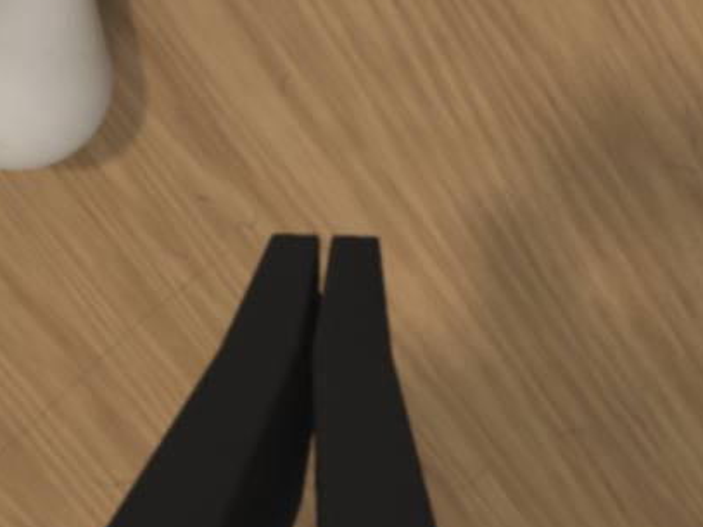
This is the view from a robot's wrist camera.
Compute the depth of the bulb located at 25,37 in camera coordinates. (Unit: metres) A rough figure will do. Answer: Around 0.24 metres.
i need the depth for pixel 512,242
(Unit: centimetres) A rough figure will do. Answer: Roughly 28 centimetres.
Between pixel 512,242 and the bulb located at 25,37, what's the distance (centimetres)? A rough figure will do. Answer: Roughly 11 centimetres in a straight line.
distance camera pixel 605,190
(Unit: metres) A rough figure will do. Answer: Around 0.27 metres.
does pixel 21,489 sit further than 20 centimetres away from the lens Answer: Yes
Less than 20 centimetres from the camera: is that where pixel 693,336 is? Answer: No
